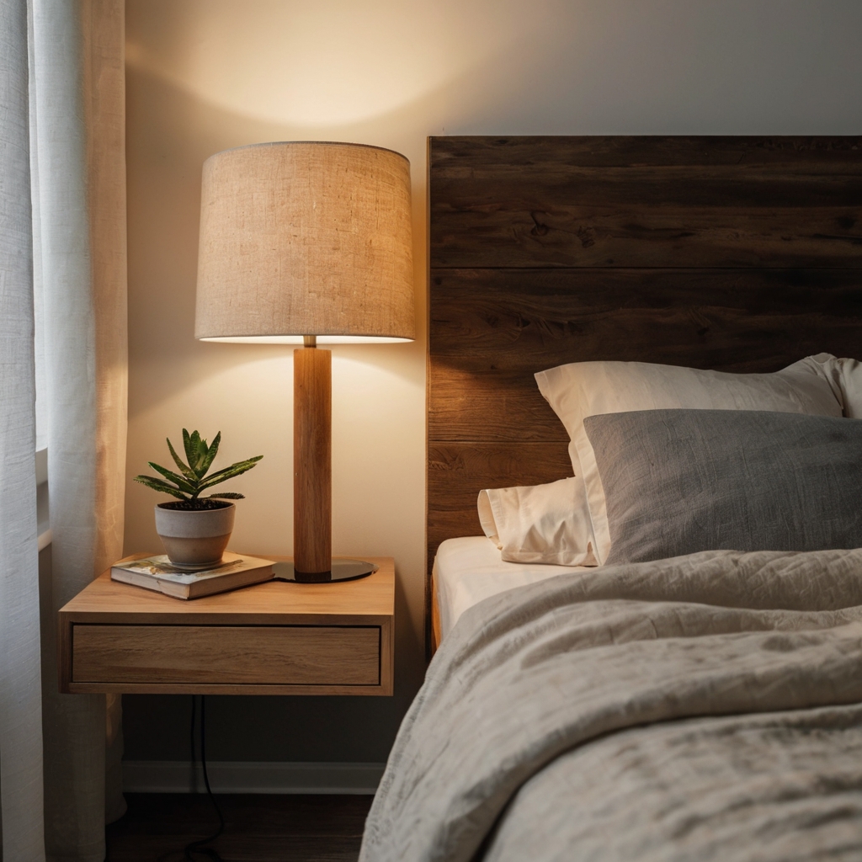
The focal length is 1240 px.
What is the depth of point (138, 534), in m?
1.951
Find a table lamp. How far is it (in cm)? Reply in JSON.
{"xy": [309, 286], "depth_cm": 162.3}
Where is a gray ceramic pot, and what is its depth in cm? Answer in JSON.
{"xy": [194, 534], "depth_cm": 165.8}
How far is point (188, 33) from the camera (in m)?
1.889
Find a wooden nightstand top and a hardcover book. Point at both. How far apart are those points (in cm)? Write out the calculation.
Wooden nightstand top: at (230, 637), depth ≈ 159.8 cm
Hardcover book: at (193, 580), depth ≈ 163.6 cm
Difference across the image ≈ 8.8 cm
Depth difference = 163.6 − 159.8 = 3.8 cm
Straight-line distance = √(difference across the image² + depth difference²) = √(8.8² + 3.8²) = 9.6 cm
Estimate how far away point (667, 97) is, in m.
1.910
